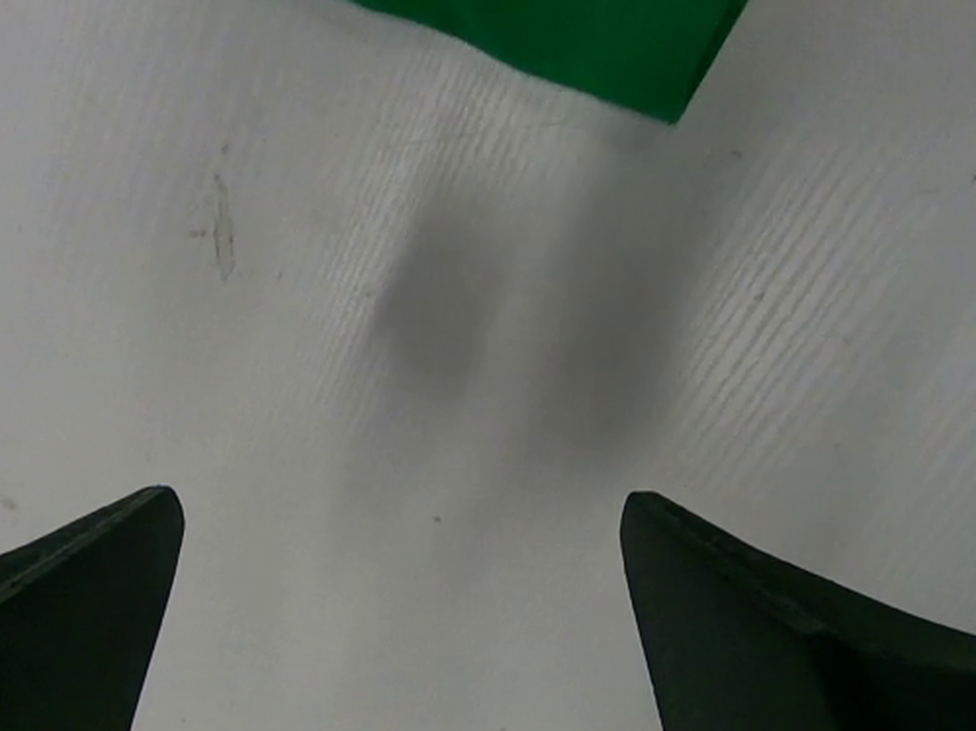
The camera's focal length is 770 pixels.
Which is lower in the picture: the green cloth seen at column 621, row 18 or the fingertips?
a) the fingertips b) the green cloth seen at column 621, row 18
a)
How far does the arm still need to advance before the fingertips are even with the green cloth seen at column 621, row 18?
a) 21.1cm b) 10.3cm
b)
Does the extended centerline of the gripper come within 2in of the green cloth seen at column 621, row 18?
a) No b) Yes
a)
